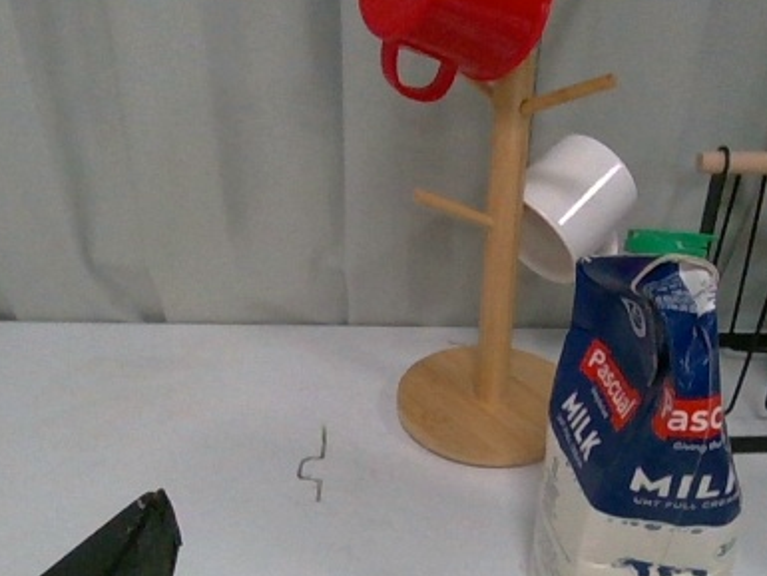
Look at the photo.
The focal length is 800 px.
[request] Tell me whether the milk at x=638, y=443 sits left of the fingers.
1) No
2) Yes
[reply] 1
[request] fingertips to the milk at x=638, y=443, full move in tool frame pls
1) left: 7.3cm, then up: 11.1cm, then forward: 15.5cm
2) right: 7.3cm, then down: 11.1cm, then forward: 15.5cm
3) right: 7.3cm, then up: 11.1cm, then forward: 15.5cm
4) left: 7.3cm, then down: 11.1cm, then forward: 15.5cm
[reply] 2
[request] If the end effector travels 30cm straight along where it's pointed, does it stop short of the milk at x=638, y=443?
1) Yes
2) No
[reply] 2
